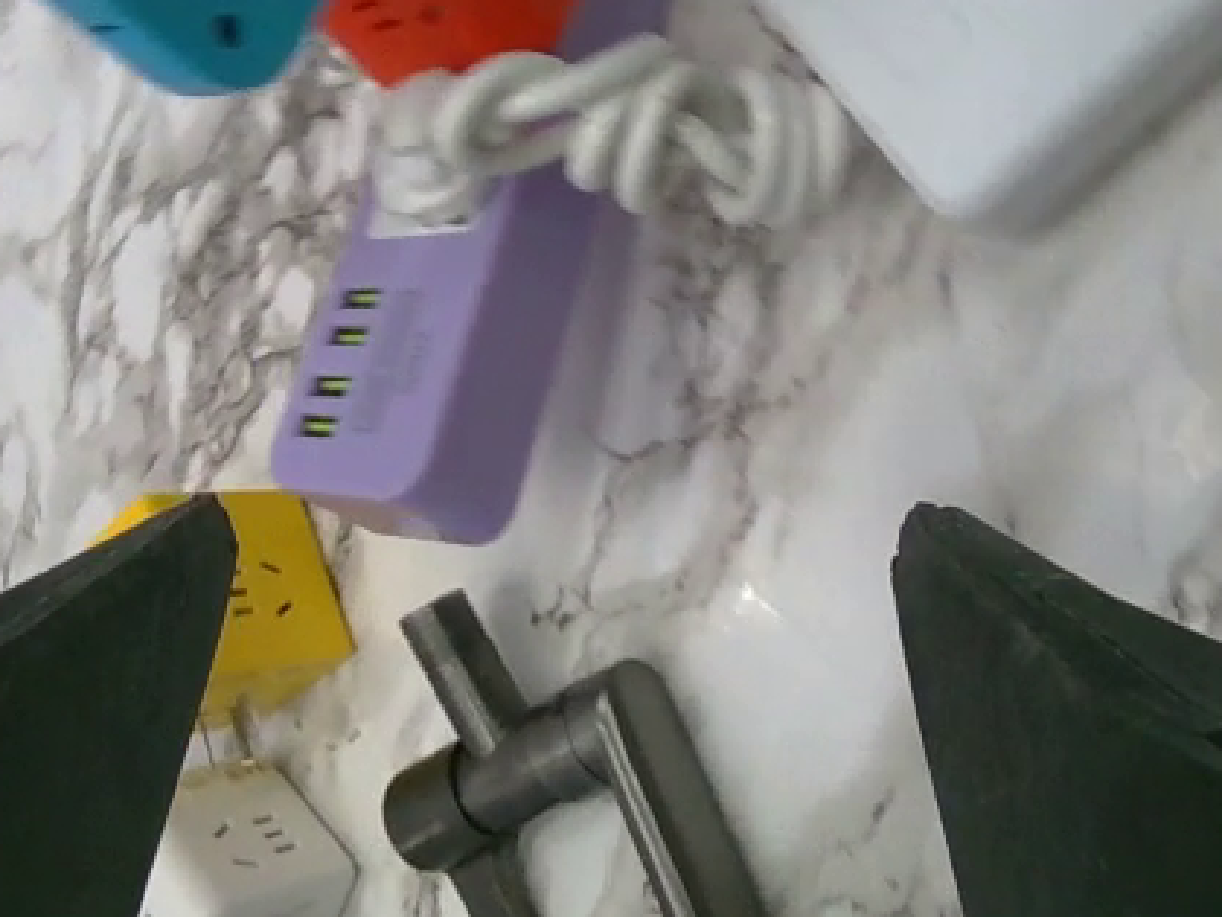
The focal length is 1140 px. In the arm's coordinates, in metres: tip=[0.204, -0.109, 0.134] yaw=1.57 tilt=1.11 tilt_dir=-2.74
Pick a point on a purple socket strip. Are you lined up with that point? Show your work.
Purple socket strip: at (437, 333)
Spot straight below the gripper: (937, 521)
Offset right in the image ≈ -0.079 m
Offset up in the image ≈ 0.040 m
Image right, in the arm's axes = (cos(yaw), sin(yaw)) = (cos(1.57), sin(1.57)) = (0.001, 1.000)
Image up, in the arm's axes = (-sin(yaw), cos(yaw)) = (-1.000, 0.001)
Move = offset right × image right + offset up × image up = -0.079 × (0.001, 1.000) + 0.040 × (-1.000, 0.001) = (-0.040, -0.079) m
Target = tip + move = (0.204, -0.109) + (-0.040, -0.079) = (0.164, -0.188) m
Distance to move = √((-0.040)² + (-0.079)²) = 0.089 m
Lined up (within 0.02 m)? 0.089 ≥ 0.02, so no
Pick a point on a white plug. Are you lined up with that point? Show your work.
White plug: at (248, 874)
Spot straight below the gripper: (937, 521)
Offset right in the image ≈ -0.195 m
Offset up in the image ≈ -0.103 m
Image right, in the arm's axes = (cos(yaw), sin(yaw)) = (cos(1.57), sin(1.57)) = (0.001, 1.000)
Image up, in the arm's axes = (-sin(yaw), cos(yaw)) = (-1.000, 0.001)
Move = offset right × image right + offset up × image up = -0.195 × (0.001, 1.000) + (-0.103) × (-1.000, 0.001) = (0.103, -0.195) m
Target = tip + move = (0.204, -0.109) + (0.103, -0.195) = (0.307, -0.304) m
Distance to move = √(0.103² + (-0.195)²) = 0.221 m
Lined up (within 0.02 m)? 0.221 ≥ 0.02, so no
